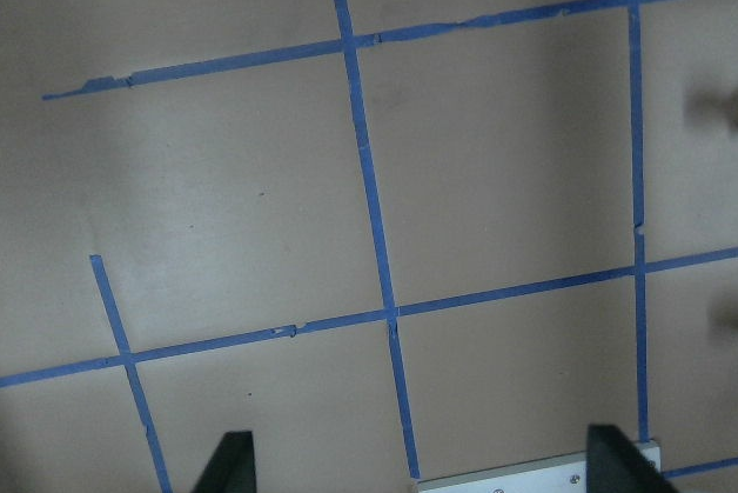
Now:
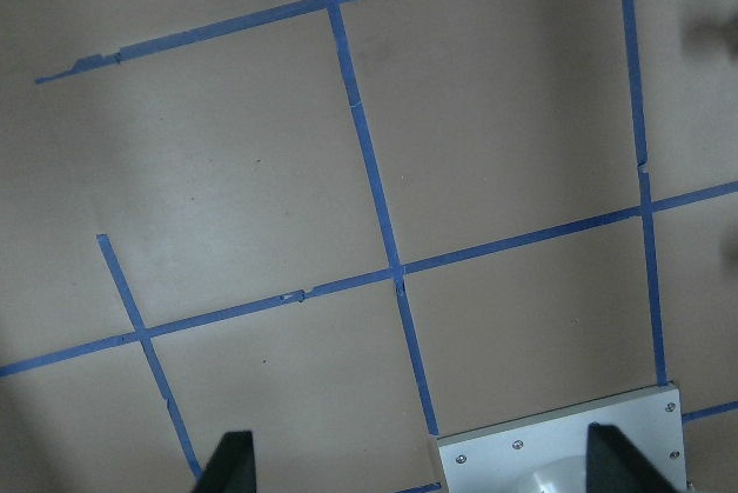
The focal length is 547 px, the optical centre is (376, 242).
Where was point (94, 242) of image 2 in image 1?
[87, 263]
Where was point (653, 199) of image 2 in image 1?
[647, 260]
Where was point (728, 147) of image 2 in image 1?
[721, 216]
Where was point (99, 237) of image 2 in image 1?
[92, 257]
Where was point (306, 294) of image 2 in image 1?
[297, 330]
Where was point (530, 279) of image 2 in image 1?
[522, 330]
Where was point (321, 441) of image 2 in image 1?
[300, 478]
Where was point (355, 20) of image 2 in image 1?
[370, 65]
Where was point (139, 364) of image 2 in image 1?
[121, 388]
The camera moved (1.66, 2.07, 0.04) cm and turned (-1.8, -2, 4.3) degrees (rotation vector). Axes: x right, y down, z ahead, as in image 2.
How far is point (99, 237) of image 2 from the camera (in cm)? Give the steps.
In image 1: (92, 257)
Lens distortion: small
Without the rotation = (92, 257) rotated by (1.8, 2, -4.3) degrees = (117, 260)
Parallax in y = 260 - 237 = 23 px
Pixels from centre = 260 - 242 = 18 px
Depth = (focal length * move down - pixels from centre * move ahead) / parallax = (547 * 2.07 - 18 * 0.04) / 23 = (1132.29 - 0.72) / 23 = 1131.57 / 23 = 49.2 cm
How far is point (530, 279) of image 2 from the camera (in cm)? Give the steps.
In image 1: (522, 330)
Lens distortion: small
Without the rotation = (522, 330) rotated by (1.8, 2, -4.3) degrees = (548, 301)
Parallax in y = 301 - 279 = 22 px
Pixels from centre = 301 - 242 = 59 px
Depth = (focal length * move down - pixels from centre * move ahead) / parallax = (547 * 2.07 - 59 * 0.04) / 22 = (1132.29 - 2.36) / 22 = 1129.93 / 22 = 51.4 cm
